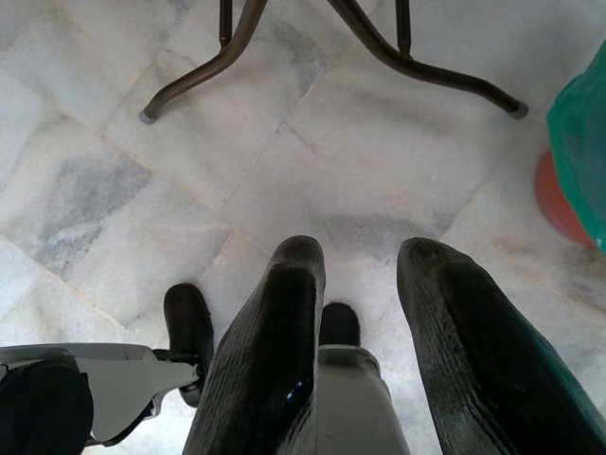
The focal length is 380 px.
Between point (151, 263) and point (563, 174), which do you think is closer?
point (563, 174)

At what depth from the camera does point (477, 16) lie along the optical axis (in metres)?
0.632

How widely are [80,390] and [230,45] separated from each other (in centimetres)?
42.7

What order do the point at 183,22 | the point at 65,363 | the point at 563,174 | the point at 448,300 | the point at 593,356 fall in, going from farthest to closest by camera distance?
the point at 183,22 → the point at 593,356 → the point at 563,174 → the point at 65,363 → the point at 448,300

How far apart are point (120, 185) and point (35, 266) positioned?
0.723ft

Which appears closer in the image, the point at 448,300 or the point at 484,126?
the point at 448,300

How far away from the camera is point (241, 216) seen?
25.76 inches

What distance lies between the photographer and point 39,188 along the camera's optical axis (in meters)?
0.703

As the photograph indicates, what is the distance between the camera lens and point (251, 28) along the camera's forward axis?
466 mm

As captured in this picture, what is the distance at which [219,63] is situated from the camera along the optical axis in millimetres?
526

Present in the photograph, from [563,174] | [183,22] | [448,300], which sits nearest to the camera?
[448,300]

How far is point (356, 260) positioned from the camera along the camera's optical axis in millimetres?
632

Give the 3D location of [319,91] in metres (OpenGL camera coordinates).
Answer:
(0.026, 0.227, -0.656)

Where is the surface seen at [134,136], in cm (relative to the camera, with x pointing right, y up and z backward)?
(-31.2, 15.6, -68.9)

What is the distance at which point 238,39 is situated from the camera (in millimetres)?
479

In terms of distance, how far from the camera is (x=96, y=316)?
0.665m

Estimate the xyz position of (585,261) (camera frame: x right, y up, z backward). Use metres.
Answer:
(0.449, -0.063, -0.598)

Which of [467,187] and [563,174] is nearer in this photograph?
[563,174]

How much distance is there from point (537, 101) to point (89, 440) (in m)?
0.751

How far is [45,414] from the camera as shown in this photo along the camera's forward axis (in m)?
0.266

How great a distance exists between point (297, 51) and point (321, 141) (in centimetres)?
16.8

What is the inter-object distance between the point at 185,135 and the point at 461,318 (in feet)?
2.237

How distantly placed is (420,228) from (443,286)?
0.579 m
